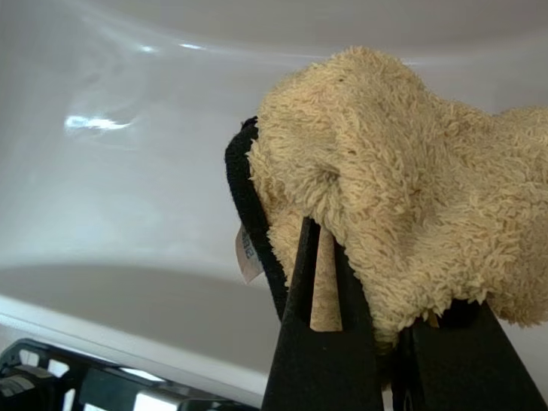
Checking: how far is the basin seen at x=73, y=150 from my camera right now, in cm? I'd estimate 54.5cm.
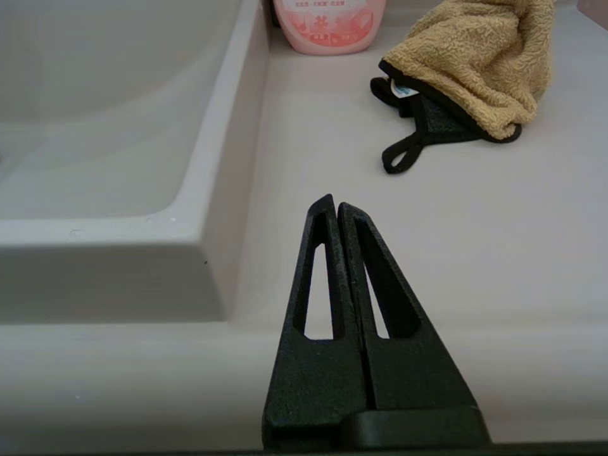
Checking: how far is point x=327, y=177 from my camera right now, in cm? I'd estimate 28.6cm.
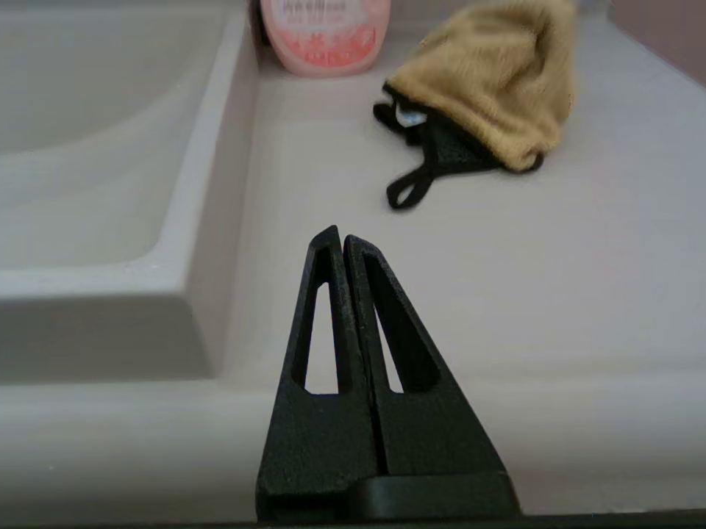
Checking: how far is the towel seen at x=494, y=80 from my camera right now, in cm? I'd estimate 31.4cm.
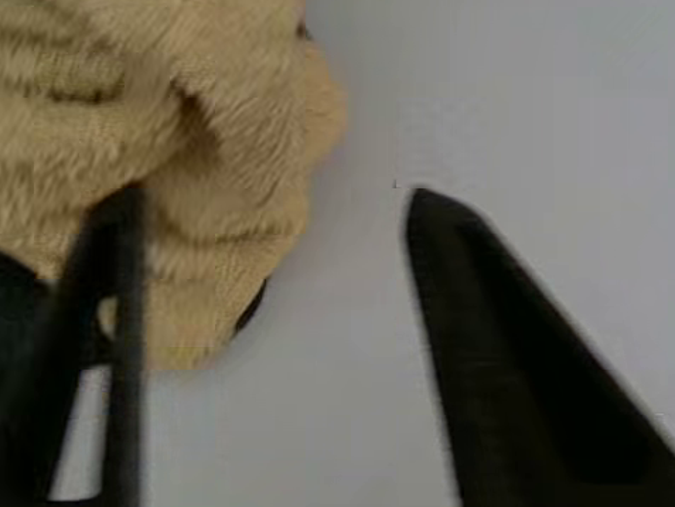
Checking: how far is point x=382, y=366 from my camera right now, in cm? I'd estimate 24.1cm.
